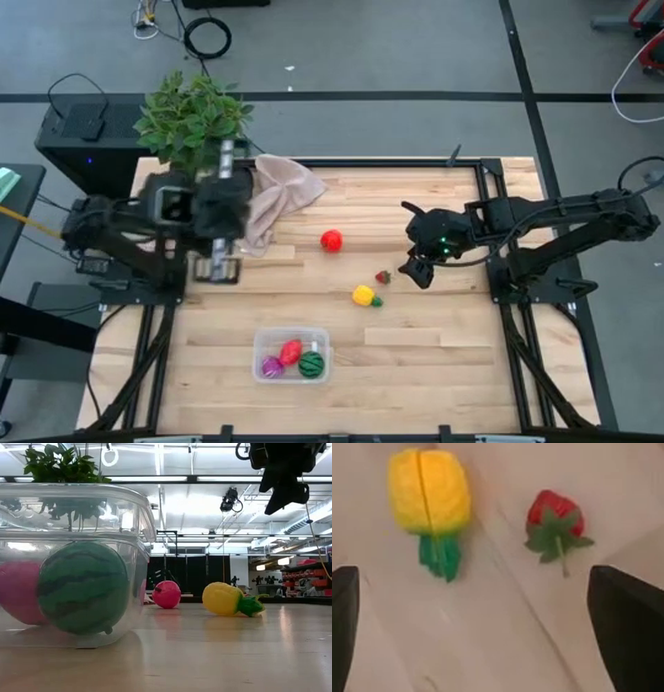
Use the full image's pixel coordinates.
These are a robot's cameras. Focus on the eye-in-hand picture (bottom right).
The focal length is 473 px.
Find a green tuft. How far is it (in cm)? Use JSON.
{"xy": [440, 555], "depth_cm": 27.7}
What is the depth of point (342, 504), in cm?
33.4
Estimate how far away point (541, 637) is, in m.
0.276
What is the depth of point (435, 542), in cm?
27.7
